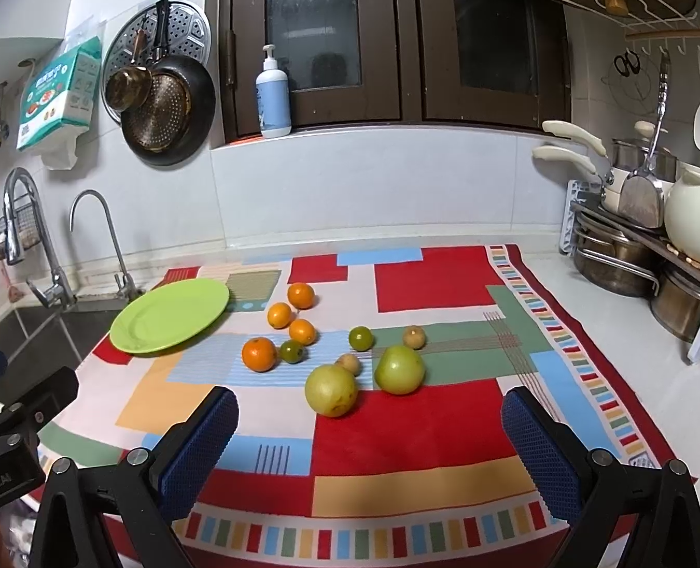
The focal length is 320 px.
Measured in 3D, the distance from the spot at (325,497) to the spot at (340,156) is 513 mm.
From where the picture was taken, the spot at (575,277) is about 485 mm away.
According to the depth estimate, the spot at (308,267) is 569 mm from the camera.
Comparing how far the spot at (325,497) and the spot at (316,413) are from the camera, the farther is the spot at (316,413).
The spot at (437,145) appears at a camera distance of 522 mm.
